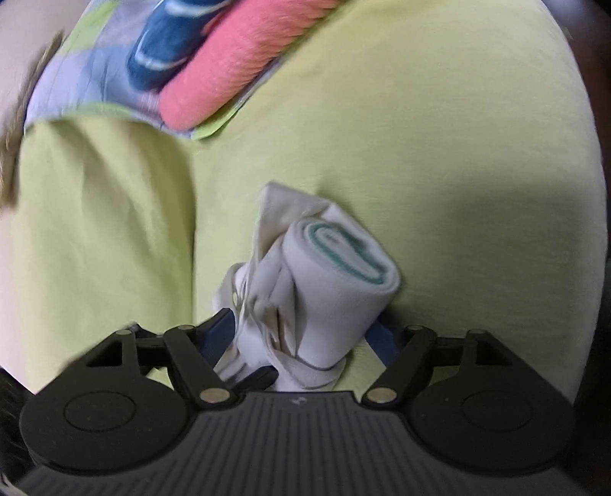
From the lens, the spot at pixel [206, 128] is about 18.8 inches away.
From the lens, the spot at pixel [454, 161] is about 5.0 inches away.
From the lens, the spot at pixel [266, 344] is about 4.7 inches away.
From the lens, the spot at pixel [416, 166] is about 5.7 inches away.
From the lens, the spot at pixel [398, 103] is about 6.2 inches away.
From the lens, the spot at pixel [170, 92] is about 16.2 inches away.
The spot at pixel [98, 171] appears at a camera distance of 17.5 inches.
